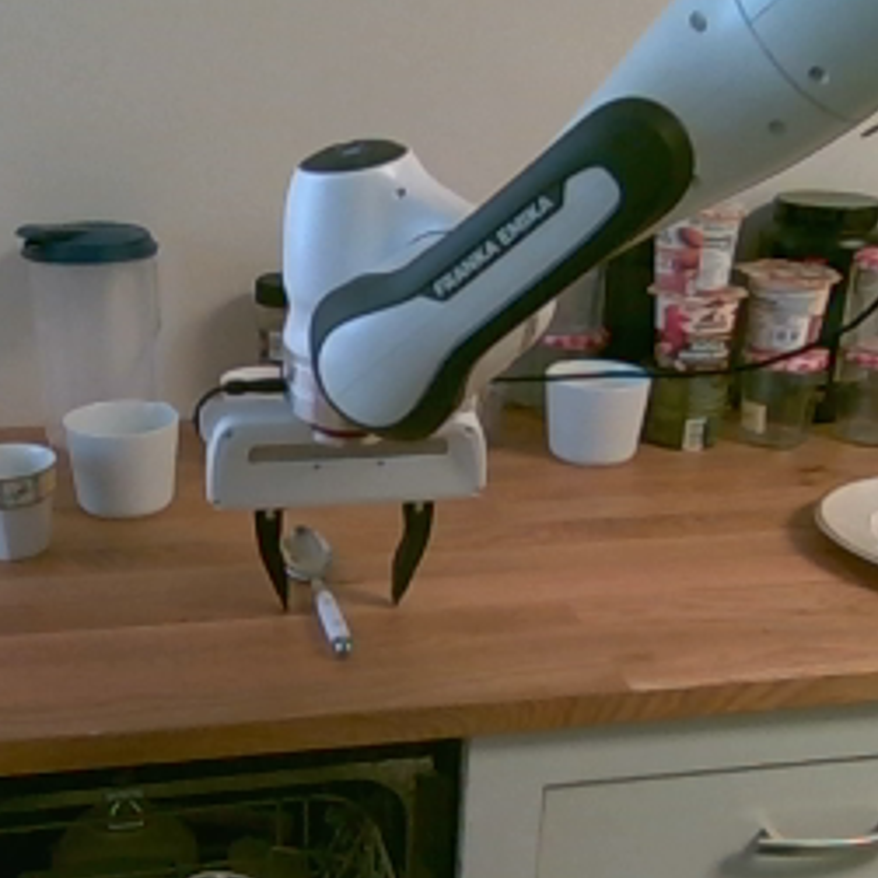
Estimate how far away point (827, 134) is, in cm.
67.9
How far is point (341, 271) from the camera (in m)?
0.872
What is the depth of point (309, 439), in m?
0.972
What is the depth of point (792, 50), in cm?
63.9
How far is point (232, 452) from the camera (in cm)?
97.4
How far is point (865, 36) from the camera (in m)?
0.624
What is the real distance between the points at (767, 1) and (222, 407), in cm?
44.8
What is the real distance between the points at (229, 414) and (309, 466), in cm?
6.8
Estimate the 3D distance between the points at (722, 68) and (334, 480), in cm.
41.2
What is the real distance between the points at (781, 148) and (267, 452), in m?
0.411
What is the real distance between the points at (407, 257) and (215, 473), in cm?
23.1
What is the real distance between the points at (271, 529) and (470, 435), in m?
0.162
